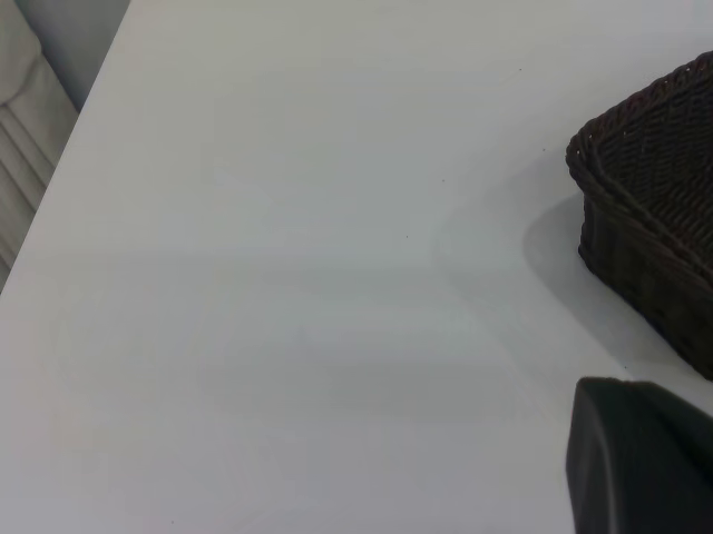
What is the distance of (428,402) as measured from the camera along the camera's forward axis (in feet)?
1.45

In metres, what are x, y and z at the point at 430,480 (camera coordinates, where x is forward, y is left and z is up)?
(0.416, -0.040, -0.125)

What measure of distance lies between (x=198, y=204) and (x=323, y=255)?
4.38 inches

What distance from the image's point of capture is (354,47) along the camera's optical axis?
628 millimetres

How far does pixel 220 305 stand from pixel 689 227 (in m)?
0.34

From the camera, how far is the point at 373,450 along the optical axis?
42.7 cm

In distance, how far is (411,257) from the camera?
1.652ft

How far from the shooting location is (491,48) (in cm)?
62.2

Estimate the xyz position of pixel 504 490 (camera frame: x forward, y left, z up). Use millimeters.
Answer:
(413, -84, -129)

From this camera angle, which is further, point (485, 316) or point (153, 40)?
point (153, 40)

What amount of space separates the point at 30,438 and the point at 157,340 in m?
0.10

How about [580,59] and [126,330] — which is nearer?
[126,330]

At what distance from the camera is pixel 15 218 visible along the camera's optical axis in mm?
889

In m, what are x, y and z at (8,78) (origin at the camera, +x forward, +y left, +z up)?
(0.841, 0.434, 0.241)

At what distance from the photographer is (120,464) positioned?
1.401 ft

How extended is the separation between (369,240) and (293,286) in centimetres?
6.8

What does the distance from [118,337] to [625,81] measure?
463 millimetres

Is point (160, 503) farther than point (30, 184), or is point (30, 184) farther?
point (30, 184)

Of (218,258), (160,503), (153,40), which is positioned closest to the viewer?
(160,503)

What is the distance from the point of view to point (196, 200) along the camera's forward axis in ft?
1.76

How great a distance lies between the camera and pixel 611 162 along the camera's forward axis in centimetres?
45.4

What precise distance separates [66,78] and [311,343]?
686 mm

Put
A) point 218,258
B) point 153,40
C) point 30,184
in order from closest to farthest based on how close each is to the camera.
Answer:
point 218,258 → point 153,40 → point 30,184
